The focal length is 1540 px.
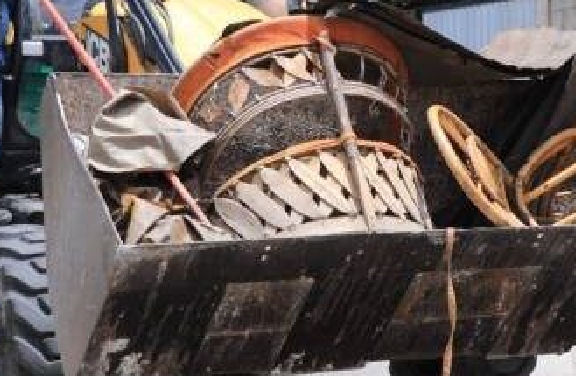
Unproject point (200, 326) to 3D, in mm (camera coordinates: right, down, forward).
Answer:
(-285, 451, 5083)

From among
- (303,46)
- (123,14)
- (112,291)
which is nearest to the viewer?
(112,291)

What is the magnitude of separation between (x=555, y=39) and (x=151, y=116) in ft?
5.96

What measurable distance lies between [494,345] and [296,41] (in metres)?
1.32

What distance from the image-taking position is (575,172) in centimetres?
574

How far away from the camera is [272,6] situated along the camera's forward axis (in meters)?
7.97

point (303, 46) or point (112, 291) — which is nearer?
point (112, 291)

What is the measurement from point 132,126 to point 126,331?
77cm

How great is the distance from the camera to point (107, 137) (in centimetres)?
529

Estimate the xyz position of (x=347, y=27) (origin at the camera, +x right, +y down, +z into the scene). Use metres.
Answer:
(0.22, -0.60, 5.70)

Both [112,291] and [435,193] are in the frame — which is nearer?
[112,291]

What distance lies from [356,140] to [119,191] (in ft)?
2.80

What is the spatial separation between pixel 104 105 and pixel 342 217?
1.04 meters

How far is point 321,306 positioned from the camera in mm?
5198

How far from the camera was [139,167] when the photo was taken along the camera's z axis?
5241mm

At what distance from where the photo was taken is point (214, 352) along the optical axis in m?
5.18

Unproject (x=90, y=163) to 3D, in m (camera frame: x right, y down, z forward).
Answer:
(-0.67, -0.08, 5.24)

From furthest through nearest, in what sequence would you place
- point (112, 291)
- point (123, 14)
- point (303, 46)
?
1. point (123, 14)
2. point (303, 46)
3. point (112, 291)

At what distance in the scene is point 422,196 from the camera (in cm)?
568

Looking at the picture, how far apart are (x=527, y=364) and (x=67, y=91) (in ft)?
8.17

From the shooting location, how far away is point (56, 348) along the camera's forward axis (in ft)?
19.3

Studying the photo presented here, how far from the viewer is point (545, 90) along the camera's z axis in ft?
20.0

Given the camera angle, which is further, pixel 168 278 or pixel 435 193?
pixel 435 193
